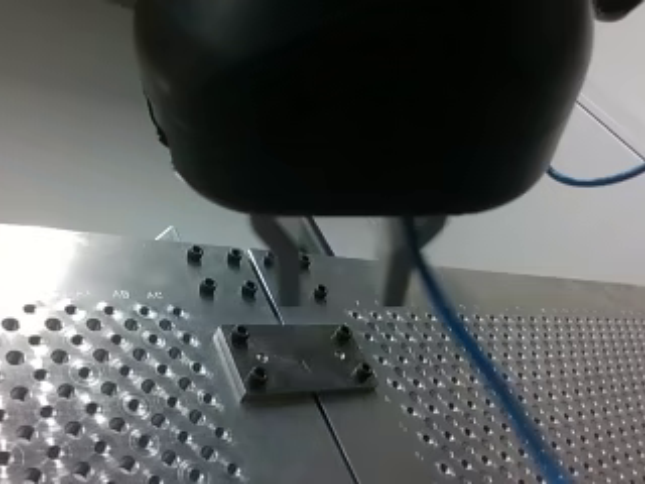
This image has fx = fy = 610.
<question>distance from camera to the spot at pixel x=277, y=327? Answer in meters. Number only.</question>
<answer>0.37</answer>
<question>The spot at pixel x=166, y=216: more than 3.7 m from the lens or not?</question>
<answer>no</answer>
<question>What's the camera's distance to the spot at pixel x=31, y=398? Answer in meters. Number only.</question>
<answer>0.26</answer>
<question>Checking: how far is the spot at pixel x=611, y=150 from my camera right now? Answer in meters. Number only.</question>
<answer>1.44</answer>
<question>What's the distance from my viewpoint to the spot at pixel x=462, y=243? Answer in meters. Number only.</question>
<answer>1.76</answer>
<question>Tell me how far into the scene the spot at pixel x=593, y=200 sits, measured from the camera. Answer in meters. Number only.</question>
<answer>1.46</answer>
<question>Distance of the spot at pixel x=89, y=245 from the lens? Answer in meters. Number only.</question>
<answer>0.35</answer>
